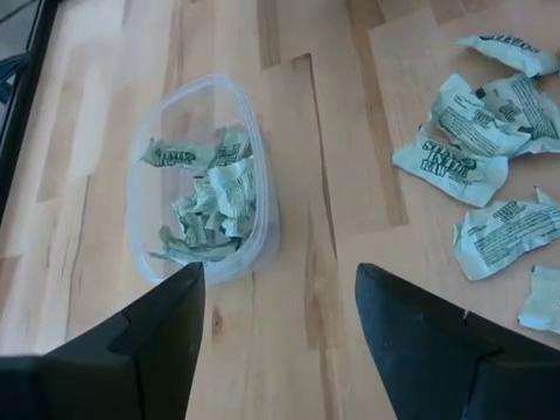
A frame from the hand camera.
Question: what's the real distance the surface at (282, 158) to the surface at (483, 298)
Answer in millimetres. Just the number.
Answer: 148

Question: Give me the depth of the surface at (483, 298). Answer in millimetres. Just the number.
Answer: 193

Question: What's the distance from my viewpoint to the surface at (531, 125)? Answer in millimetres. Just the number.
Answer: 204

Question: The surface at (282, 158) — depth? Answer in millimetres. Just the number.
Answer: 270

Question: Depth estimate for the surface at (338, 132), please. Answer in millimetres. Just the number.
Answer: 260

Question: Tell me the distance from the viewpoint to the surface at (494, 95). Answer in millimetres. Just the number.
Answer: 224

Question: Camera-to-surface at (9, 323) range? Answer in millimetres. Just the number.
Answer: 313

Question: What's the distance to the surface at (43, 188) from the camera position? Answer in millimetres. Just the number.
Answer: 366

